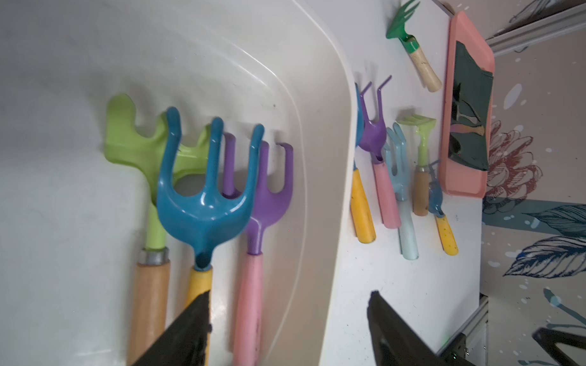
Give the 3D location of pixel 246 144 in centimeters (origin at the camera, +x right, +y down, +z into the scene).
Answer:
(-4.5, -3.6, 20.9)

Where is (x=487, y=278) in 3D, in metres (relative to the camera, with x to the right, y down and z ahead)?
(0.627, 0.288, 0.703)

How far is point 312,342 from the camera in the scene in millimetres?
181

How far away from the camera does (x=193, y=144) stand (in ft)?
0.593

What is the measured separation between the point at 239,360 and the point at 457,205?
57.0 centimetres

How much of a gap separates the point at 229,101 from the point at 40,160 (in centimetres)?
13.3

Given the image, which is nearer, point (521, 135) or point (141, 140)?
point (141, 140)

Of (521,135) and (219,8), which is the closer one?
(219,8)

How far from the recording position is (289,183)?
21.2 centimetres

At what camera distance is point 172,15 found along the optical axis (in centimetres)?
16.0

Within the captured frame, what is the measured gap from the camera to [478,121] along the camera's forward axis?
567 millimetres

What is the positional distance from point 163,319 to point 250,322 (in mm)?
71

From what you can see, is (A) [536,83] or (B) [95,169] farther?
(A) [536,83]

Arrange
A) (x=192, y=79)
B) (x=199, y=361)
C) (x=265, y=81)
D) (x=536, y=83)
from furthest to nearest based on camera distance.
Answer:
(x=536, y=83) → (x=265, y=81) → (x=192, y=79) → (x=199, y=361)

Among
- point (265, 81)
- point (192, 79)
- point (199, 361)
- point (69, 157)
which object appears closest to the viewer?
point (199, 361)

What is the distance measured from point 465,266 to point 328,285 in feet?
1.957

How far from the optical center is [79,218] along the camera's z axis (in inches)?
5.60

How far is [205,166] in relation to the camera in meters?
0.177

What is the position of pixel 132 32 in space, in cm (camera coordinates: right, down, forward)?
(-11.7, -10.3, 15.2)

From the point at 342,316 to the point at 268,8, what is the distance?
1.127ft

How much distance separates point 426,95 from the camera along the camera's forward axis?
0.419 m

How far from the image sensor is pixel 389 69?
347mm

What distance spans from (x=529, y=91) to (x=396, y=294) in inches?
26.33
